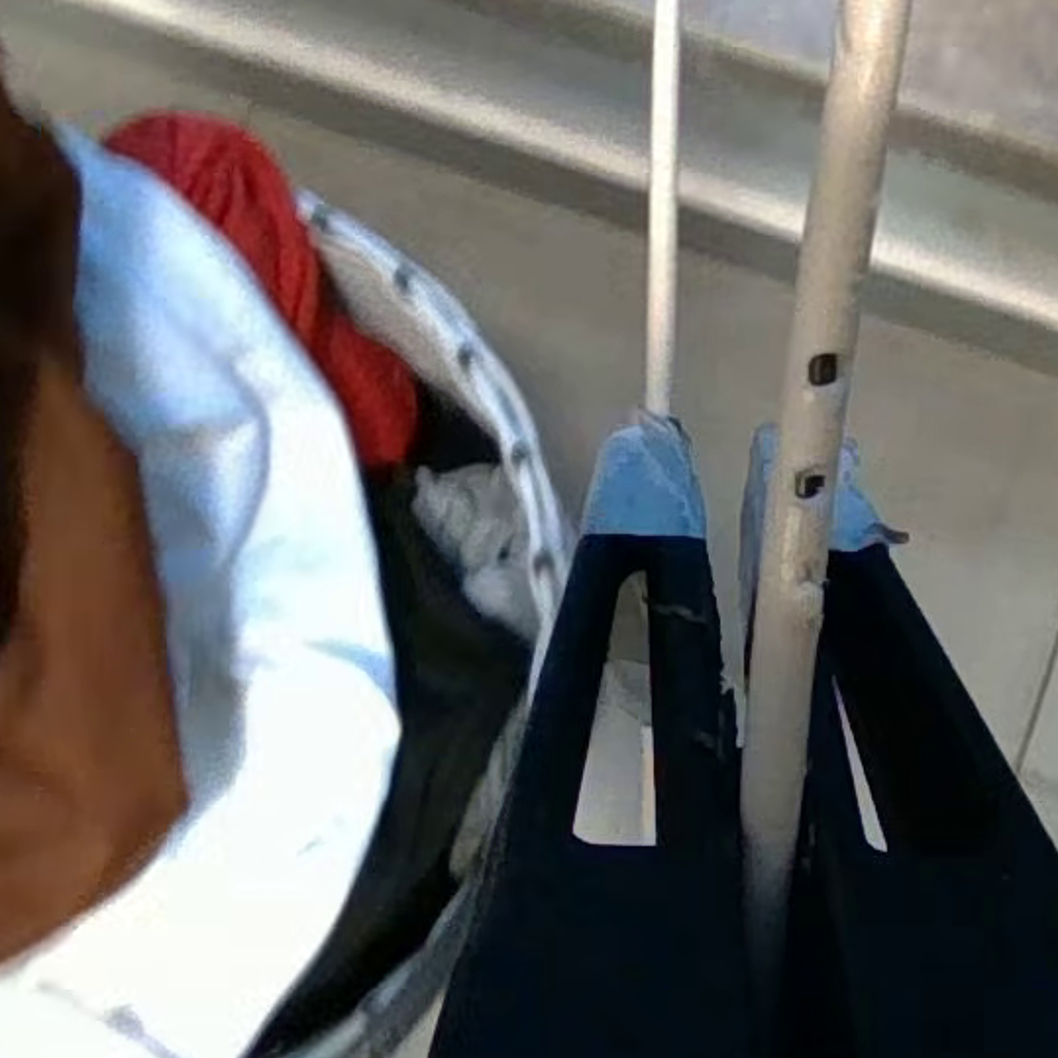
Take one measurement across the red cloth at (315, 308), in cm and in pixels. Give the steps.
Real size ≈ 15.4 cm
Endpoints: (160, 114), (416, 435)
Size in pixels = √((416 − 160)² + (435 − 114)²) = 411 px
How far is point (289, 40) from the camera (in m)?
0.744
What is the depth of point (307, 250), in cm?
45.8
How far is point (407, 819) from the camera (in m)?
0.427
